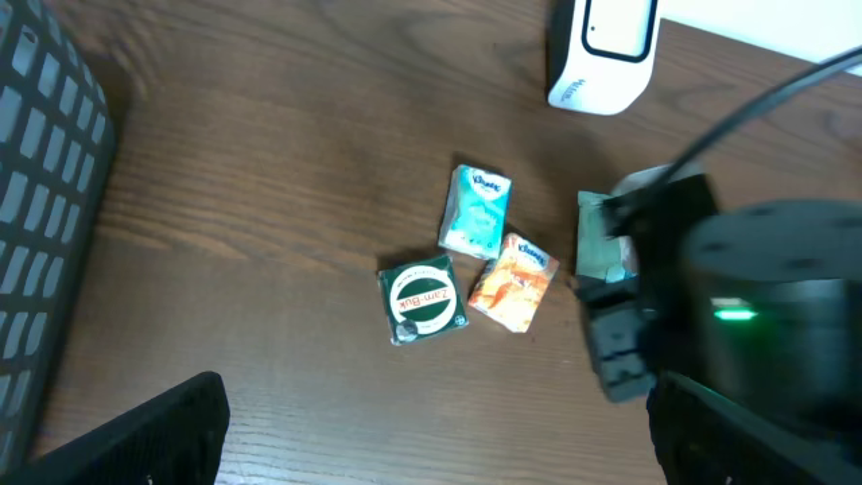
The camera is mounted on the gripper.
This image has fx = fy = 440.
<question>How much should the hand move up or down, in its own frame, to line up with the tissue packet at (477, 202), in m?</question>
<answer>0.063 down</answer>
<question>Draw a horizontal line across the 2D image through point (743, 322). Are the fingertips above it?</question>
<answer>no</answer>
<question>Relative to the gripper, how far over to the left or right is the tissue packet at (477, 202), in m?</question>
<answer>0.037 to the right</answer>
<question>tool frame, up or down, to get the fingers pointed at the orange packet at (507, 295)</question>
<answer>down</answer>
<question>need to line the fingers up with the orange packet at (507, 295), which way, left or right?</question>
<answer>right</answer>
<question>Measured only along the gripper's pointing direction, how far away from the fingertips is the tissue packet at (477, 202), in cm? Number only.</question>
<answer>28.5</answer>
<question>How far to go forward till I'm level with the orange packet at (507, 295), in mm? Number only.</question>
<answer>245</answer>
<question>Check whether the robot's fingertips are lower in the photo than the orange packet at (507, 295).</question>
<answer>yes</answer>
